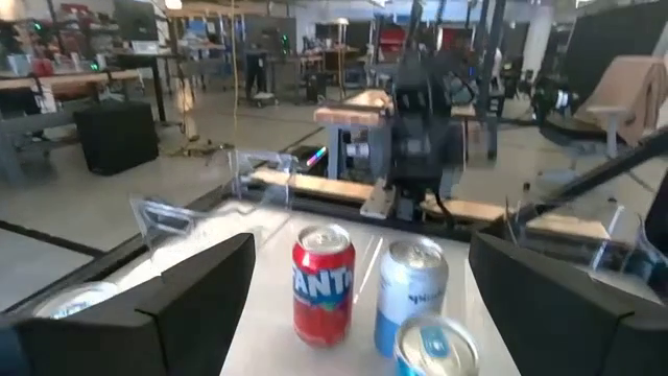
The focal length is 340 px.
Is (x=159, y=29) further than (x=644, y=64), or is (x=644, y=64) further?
(x=159, y=29)

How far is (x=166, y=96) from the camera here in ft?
14.486

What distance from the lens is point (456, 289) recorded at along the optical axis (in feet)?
1.534

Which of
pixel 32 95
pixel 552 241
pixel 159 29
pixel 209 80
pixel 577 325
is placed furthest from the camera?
pixel 209 80

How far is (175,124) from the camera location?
4.508 metres

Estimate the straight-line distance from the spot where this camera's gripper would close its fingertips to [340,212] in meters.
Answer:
0.537

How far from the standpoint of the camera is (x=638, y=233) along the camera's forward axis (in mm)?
504

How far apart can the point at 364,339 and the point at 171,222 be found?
30.5 centimetres

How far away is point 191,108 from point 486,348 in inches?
199.41

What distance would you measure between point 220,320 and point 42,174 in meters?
4.100

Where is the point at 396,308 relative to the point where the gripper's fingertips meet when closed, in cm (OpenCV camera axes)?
(4.7, 9.3, 21.2)

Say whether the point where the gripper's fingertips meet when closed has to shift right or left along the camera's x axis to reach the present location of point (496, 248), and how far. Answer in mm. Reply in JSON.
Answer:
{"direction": "right", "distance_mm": 34}

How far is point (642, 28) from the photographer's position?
273.2 centimetres

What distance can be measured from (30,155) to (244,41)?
2.767 meters

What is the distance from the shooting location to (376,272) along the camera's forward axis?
1.639ft

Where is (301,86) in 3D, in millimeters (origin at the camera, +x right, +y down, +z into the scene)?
(-503, -1495, 4817)

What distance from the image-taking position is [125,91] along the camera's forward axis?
12.321ft

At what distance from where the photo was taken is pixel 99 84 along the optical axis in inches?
139.03

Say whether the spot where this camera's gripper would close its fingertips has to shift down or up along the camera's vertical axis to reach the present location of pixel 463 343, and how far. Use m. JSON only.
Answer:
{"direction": "down", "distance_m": 0.079}

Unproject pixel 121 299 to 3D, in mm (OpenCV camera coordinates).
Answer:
(-41, 21, 65)

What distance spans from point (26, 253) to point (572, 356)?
276.5 centimetres

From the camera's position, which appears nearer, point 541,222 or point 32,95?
point 541,222

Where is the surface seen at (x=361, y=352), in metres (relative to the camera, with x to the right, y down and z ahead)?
(0.028, 0.176, 0.367)

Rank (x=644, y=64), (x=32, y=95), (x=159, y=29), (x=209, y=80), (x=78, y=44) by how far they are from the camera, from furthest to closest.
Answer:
(x=209, y=80) > (x=159, y=29) > (x=78, y=44) > (x=32, y=95) > (x=644, y=64)

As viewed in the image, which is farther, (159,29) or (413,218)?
(159,29)

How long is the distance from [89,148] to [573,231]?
3777 mm

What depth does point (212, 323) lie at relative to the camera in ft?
0.260
